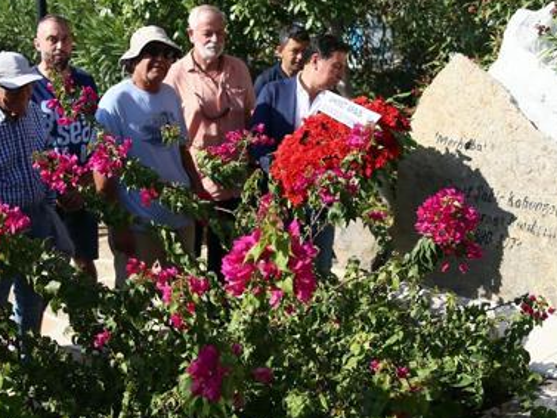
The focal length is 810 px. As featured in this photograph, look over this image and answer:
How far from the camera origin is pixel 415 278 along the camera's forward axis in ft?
10.1

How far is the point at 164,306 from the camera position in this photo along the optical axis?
2.48m

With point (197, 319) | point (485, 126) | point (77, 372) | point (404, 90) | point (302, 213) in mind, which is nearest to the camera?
point (197, 319)

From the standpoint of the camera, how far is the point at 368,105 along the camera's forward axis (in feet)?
12.3

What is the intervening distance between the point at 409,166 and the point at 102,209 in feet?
6.45

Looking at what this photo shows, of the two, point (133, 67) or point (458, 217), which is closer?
point (458, 217)

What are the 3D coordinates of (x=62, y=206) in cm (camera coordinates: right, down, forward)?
(-100, -1, 370)

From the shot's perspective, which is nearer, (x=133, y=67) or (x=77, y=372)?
(x=77, y=372)

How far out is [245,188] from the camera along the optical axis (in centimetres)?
325

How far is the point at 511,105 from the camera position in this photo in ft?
13.0

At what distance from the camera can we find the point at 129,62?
420 centimetres

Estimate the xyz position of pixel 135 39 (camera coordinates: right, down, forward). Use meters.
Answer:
(-0.71, -0.85, 3.97)

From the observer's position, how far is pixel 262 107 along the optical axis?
440cm

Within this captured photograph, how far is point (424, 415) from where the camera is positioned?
2.53 metres

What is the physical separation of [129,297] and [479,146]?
2.25m

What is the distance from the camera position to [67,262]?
2453 mm

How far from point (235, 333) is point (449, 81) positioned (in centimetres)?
226

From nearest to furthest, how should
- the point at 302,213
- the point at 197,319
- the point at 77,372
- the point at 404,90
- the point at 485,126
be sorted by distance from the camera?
1. the point at 197,319
2. the point at 77,372
3. the point at 302,213
4. the point at 485,126
5. the point at 404,90

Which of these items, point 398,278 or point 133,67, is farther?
point 133,67

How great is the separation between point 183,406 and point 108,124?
208 cm

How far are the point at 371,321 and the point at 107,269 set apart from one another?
3.10m

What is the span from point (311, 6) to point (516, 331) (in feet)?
10.3

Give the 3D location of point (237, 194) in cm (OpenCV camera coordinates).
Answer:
(-20, -7, 394)
